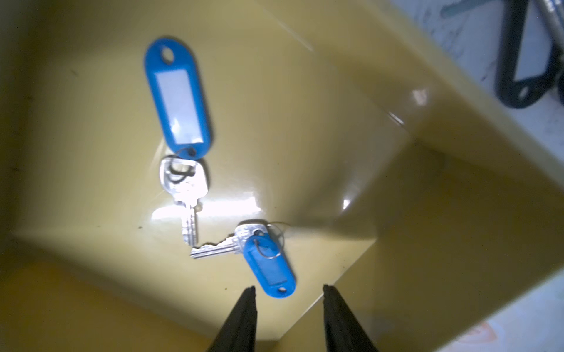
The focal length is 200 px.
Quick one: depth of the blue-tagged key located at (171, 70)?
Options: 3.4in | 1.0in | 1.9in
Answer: 3.4in
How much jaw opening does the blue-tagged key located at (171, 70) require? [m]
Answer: 0.022m.
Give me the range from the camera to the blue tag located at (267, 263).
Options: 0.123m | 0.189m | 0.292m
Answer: 0.123m
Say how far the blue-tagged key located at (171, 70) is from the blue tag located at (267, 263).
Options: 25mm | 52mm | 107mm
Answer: 107mm
